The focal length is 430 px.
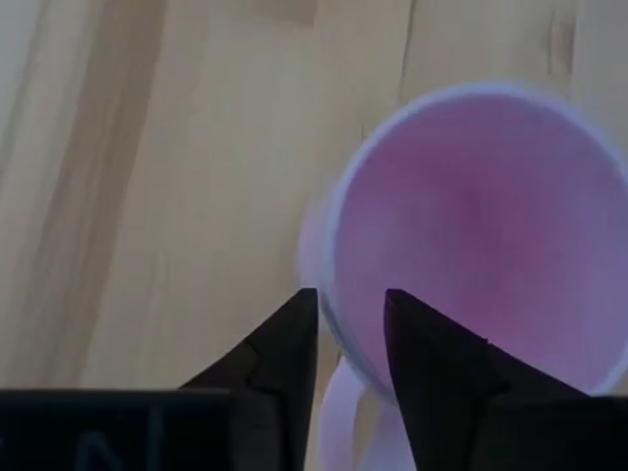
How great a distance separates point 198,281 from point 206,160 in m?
0.05

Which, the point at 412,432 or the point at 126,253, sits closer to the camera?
the point at 412,432

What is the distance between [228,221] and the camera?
0.599ft

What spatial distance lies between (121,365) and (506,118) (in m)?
0.16

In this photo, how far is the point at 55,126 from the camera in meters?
0.18

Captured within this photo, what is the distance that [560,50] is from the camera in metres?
0.22

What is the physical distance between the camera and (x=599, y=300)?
116 mm

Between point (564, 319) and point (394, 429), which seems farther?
point (394, 429)

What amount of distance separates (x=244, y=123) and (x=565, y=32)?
0.18m

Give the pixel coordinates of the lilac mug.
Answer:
[491, 236]

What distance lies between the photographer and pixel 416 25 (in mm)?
210

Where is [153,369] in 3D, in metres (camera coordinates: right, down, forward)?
(-0.065, 0.054, 0.170)

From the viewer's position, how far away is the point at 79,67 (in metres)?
0.18

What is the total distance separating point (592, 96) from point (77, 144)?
0.25m

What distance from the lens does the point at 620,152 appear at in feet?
0.72

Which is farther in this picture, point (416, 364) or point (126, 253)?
point (126, 253)

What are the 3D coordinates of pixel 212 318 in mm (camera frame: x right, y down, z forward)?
(-42, 35, 177)

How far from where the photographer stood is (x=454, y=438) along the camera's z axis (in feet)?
0.21
